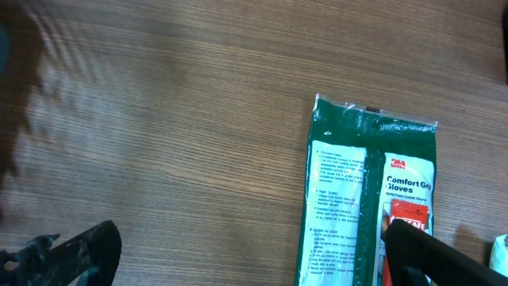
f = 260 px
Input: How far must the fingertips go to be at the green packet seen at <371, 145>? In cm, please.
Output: 18.8
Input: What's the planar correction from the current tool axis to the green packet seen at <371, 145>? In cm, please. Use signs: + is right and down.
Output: 11.0, 3.7
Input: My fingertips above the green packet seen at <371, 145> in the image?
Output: no
